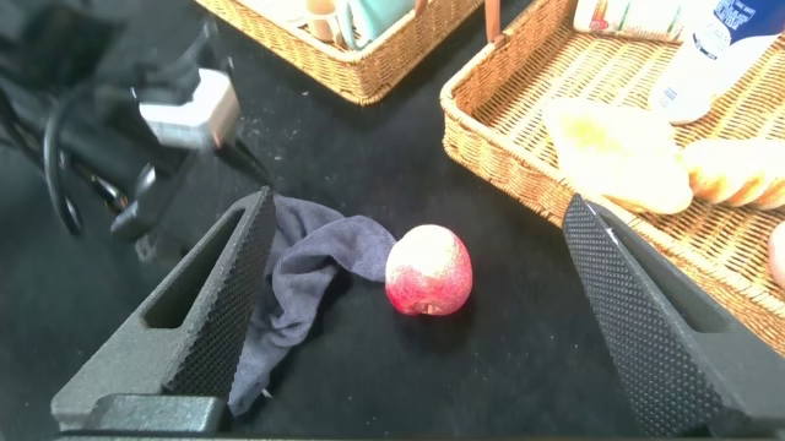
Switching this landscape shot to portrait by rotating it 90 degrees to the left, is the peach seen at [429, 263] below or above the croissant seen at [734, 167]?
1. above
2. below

2

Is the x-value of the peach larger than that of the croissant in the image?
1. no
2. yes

1

